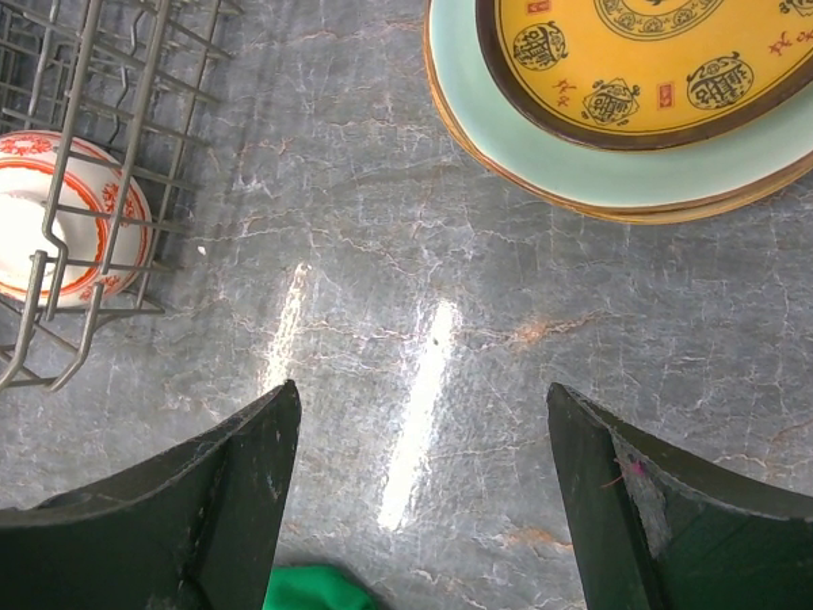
If you were moving the yellow-patterned plate at [609, 73] instead, would you move it right or left, as the camera sees it, to put it dead centre?
(a) left
(b) right
a
Pushing it away from the image centre, which direction does the yellow-patterned plate at [609, 73] go: right or left?
(a) left
(b) right
b
